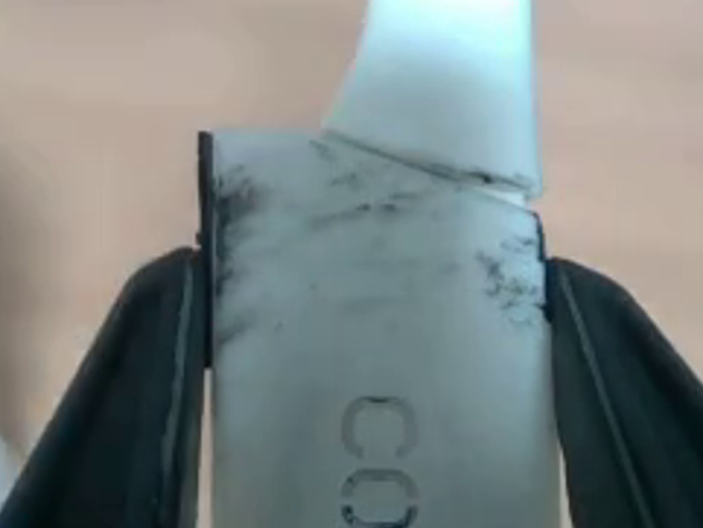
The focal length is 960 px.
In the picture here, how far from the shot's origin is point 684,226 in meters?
0.501

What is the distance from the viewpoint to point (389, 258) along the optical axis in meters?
0.140

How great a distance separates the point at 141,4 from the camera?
600mm

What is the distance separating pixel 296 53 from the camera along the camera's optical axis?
571 millimetres

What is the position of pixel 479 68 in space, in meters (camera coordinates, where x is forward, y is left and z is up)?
(0.162, -0.021, 0.032)

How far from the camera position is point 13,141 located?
52.5cm

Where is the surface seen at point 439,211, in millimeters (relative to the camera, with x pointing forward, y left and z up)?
(146, -13, 8)

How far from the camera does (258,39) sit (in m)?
0.580

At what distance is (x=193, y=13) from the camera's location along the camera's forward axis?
1.954ft

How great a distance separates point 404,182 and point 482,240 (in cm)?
1.5

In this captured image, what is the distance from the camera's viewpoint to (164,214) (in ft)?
1.623

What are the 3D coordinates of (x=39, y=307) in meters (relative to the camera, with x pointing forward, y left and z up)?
(0.460, 0.153, -0.022)

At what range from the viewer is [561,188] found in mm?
514
